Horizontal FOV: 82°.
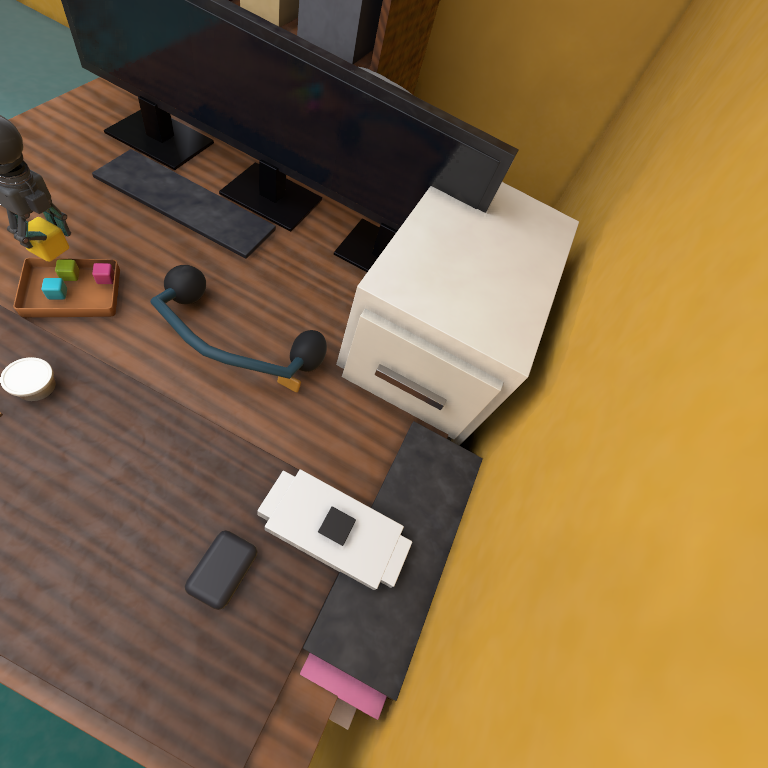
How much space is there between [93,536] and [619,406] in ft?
3.113

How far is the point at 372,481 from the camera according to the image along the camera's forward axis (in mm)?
1040

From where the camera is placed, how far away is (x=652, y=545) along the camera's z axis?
40.5cm

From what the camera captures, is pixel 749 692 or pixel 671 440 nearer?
pixel 749 692

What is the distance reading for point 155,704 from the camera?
748 mm

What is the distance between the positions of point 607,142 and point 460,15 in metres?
0.870

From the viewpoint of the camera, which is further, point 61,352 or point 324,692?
point 61,352

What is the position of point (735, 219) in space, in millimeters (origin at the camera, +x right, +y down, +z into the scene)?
(445, -208, 557)

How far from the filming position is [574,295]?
42.81 inches

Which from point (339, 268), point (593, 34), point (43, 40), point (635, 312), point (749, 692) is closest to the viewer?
point (749, 692)

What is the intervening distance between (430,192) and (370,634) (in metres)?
1.030

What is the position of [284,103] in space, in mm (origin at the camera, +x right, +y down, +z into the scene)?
(-259, -731, 1149)

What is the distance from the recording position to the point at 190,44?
1.137 m

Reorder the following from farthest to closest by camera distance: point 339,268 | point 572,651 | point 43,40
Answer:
point 43,40
point 339,268
point 572,651

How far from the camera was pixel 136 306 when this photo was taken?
3.682ft

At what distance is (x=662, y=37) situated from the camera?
1.720 meters

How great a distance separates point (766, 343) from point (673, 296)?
23.2 cm

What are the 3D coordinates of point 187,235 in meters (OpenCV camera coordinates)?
(-0.569, -0.430, 1.275)

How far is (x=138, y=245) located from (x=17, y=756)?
4.693 feet

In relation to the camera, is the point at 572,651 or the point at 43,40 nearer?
the point at 572,651

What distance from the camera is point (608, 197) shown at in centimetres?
127.8

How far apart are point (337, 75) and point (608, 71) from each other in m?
1.467

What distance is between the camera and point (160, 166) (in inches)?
53.58
